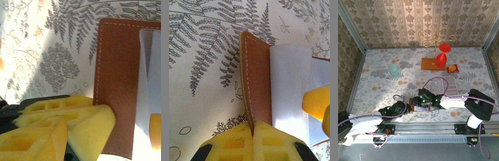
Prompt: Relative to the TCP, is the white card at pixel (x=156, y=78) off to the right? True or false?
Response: true

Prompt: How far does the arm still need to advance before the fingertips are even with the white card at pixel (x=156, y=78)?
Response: approx. 1.8 centimetres

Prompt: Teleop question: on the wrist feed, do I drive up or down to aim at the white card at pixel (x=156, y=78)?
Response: up

